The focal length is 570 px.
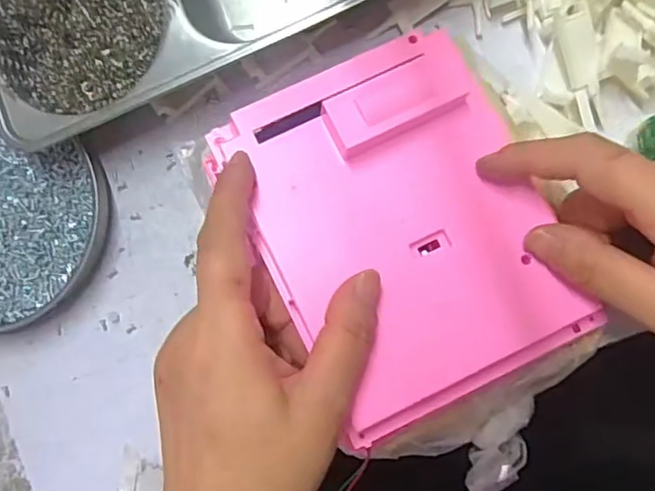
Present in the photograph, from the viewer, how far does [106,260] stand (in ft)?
1.098

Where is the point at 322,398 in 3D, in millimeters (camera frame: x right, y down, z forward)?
(-2, 58, 216)

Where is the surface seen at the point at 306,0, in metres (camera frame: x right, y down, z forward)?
(-0.012, -0.141, 0.329)

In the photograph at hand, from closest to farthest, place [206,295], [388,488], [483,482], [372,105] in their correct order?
[206,295]
[372,105]
[483,482]
[388,488]

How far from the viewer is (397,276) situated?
25.1 cm

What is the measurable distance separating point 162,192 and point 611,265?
9.41 inches

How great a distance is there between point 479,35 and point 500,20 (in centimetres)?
1.4

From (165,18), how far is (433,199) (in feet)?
0.570

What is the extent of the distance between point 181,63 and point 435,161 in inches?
5.63

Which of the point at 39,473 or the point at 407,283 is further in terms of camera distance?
the point at 39,473

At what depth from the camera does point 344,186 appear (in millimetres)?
255

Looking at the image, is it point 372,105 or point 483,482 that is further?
point 483,482

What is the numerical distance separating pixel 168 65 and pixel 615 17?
237 mm

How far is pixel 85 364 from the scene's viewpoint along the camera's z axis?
0.333m

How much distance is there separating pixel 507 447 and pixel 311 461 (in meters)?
0.121

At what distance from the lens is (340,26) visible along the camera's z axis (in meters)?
0.329

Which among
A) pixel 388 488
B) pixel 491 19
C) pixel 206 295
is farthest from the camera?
pixel 388 488

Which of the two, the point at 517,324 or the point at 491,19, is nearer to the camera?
the point at 517,324

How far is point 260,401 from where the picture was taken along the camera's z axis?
0.683ft

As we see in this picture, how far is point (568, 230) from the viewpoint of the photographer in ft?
0.778

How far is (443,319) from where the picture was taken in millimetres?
250

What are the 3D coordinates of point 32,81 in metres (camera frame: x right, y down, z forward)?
(-0.161, -0.090, 0.304)

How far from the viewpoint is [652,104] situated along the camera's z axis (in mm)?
314
